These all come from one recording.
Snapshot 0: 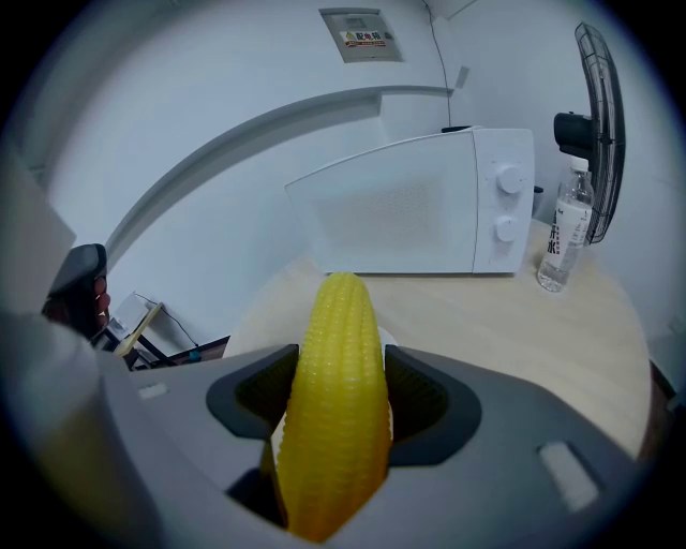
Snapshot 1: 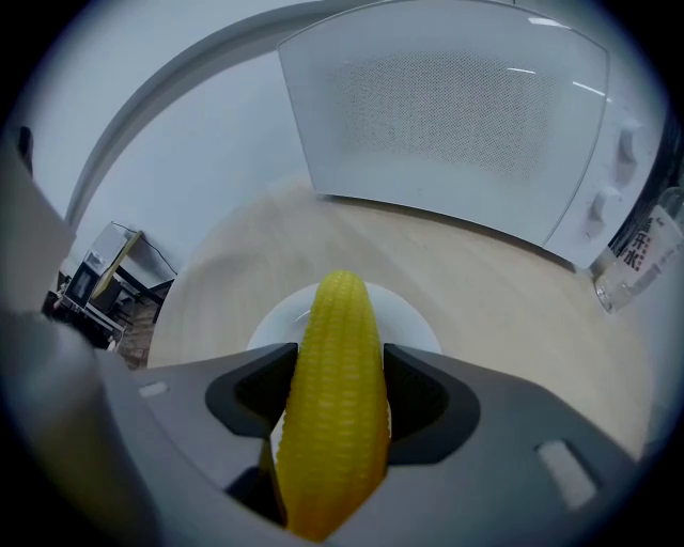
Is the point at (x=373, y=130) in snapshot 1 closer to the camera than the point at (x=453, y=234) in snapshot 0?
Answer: yep
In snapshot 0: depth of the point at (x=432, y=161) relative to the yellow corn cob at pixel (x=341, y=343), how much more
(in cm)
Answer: 11.7 cm
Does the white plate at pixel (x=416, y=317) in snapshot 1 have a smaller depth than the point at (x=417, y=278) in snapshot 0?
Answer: yep
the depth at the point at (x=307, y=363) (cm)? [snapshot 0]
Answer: 7.5 cm
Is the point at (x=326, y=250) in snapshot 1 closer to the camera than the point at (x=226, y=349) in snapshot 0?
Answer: yep
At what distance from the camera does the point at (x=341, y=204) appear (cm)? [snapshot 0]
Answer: 30.2 cm
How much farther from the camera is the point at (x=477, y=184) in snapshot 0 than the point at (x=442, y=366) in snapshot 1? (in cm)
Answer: 12.9 cm
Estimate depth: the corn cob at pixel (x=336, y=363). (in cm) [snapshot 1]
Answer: 7.1 cm
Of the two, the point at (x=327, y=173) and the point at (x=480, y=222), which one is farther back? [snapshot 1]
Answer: the point at (x=327, y=173)
